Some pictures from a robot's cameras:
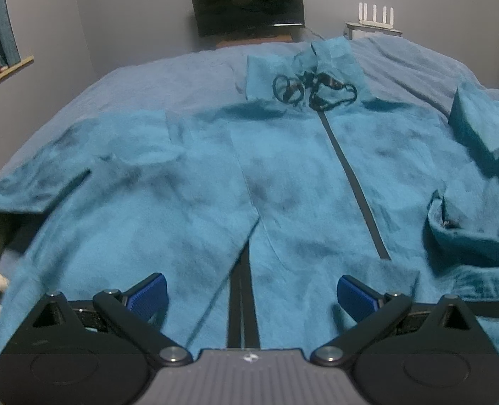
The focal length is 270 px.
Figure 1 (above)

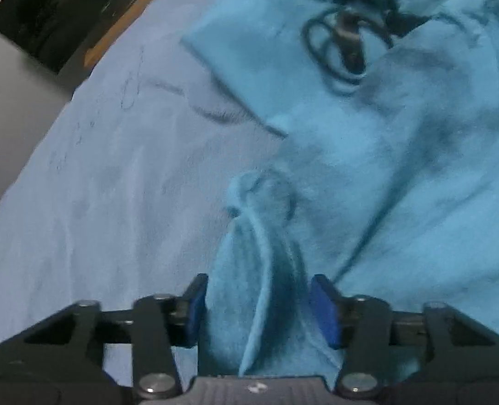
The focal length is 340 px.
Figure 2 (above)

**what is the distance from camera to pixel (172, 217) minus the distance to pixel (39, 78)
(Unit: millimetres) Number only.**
-1125

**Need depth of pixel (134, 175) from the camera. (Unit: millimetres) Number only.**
386

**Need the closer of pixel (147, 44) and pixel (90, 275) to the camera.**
pixel (90, 275)

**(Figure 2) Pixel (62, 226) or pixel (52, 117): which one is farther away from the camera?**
pixel (52, 117)

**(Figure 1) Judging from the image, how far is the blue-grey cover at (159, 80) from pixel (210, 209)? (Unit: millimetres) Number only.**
697

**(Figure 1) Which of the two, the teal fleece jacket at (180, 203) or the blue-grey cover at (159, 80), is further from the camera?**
blue-grey cover

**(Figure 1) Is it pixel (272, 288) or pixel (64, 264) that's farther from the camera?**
pixel (272, 288)

